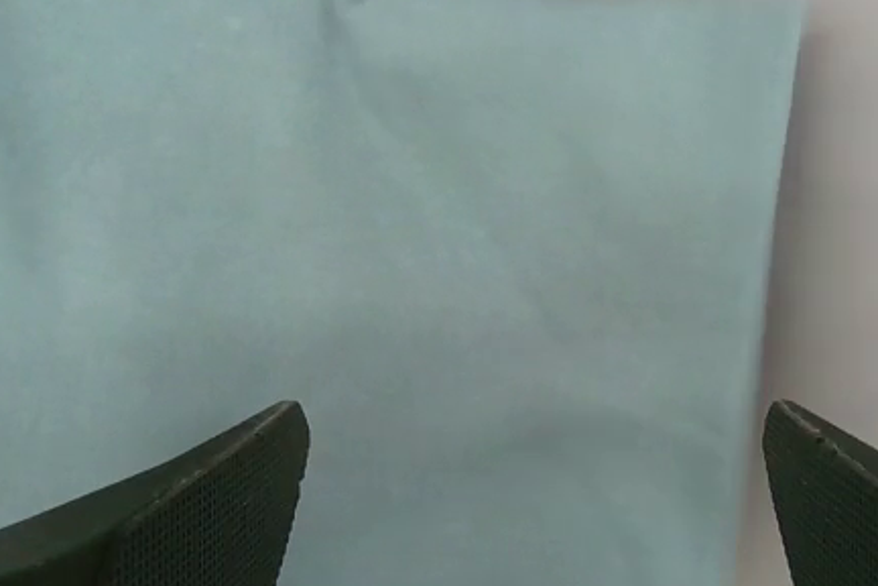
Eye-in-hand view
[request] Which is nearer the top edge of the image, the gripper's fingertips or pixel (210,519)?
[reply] the gripper's fingertips
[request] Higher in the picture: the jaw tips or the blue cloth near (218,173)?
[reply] the blue cloth near (218,173)
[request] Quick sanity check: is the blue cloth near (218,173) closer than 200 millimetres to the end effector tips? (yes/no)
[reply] yes
